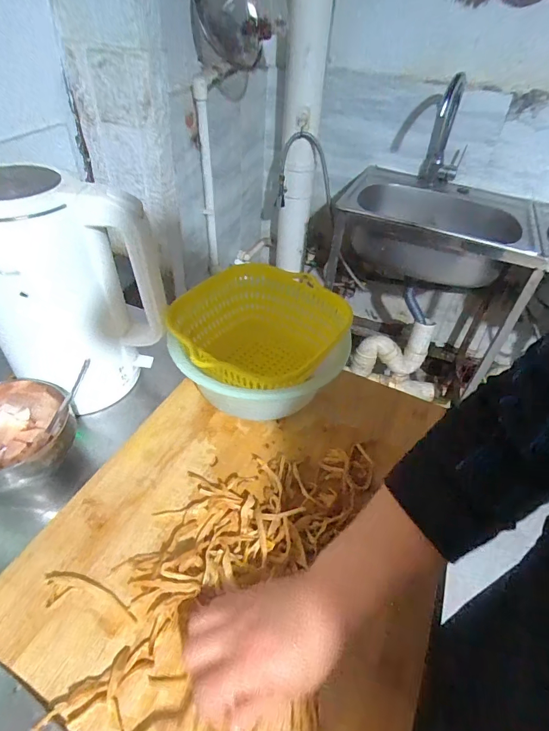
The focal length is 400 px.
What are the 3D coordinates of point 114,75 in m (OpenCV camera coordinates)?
(-0.241, -0.438, 0.608)

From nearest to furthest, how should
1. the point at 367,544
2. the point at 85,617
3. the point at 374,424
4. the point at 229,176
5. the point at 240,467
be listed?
the point at 367,544
the point at 85,617
the point at 240,467
the point at 374,424
the point at 229,176

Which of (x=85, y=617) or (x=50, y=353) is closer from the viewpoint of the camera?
(x=85, y=617)

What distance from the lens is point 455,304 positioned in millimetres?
1526

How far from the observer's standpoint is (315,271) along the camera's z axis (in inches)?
62.25

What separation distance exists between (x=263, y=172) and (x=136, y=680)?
1.40 metres

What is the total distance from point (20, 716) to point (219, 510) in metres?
0.21

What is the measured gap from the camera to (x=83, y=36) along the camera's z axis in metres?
0.58

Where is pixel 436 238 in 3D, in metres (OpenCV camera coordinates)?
(0.414, -0.324, 1.030)

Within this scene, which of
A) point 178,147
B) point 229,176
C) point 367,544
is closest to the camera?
point 367,544

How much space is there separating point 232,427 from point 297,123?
1.11 m

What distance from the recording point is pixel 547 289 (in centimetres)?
101.7

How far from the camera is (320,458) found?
18.60 inches

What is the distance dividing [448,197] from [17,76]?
3.650ft

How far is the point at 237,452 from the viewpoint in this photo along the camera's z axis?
47.4cm

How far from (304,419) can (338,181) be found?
1156 mm

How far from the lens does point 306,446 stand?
48.4cm

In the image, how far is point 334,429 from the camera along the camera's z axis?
0.51 meters

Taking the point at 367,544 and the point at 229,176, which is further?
the point at 229,176

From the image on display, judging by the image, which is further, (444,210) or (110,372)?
(444,210)

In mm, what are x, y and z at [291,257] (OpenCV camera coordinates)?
(63, -413, 1544)

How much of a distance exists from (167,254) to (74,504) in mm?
522

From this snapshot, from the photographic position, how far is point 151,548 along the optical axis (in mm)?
390
